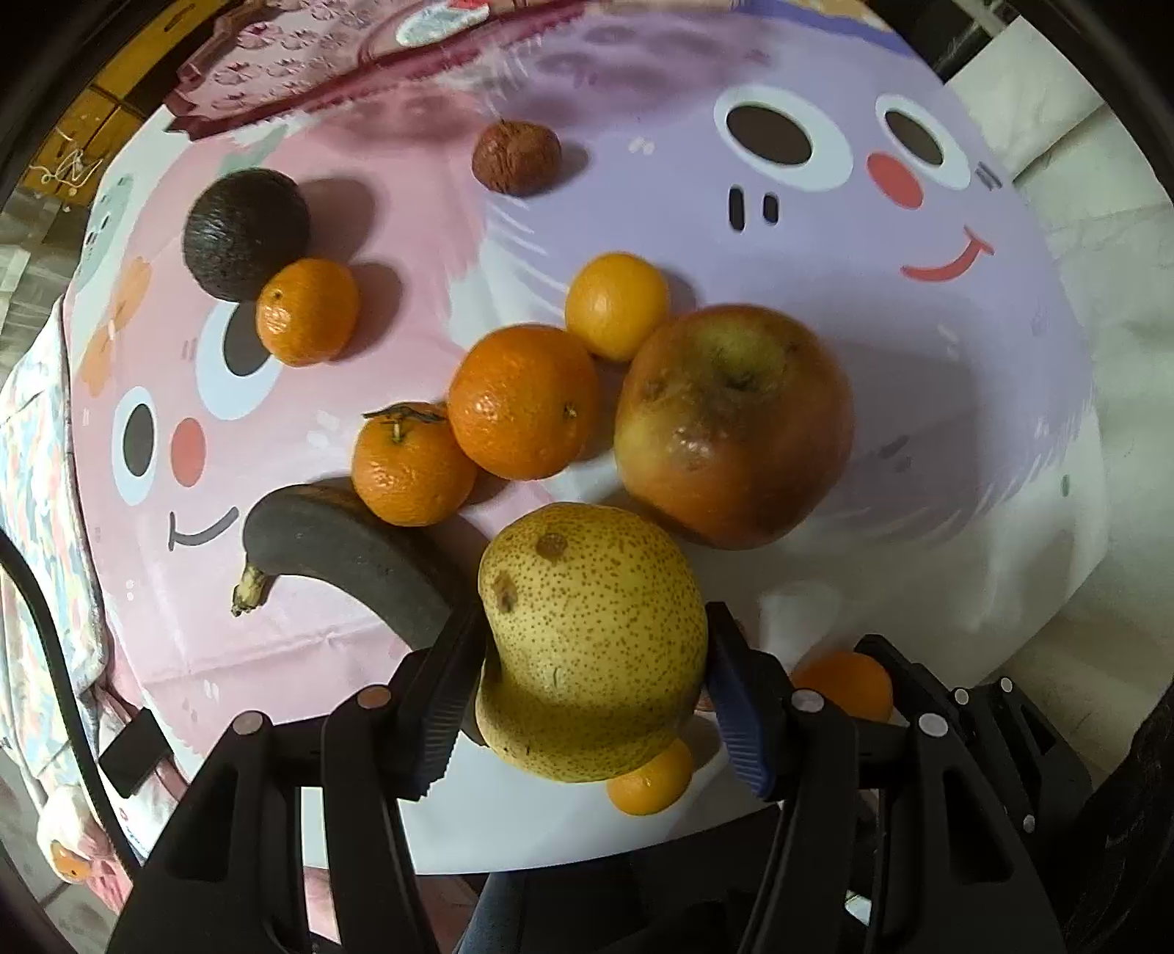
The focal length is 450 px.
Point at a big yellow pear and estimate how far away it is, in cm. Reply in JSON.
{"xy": [588, 594], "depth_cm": 9.1}
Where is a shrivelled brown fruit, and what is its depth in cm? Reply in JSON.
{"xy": [515, 157], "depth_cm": 12.1}
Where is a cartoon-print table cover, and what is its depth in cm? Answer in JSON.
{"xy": [776, 153], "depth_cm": 13.7}
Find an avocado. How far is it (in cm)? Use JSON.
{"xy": [246, 227], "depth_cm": 10.5}
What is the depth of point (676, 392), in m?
0.098
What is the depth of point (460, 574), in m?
0.143
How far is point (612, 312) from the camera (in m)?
0.121
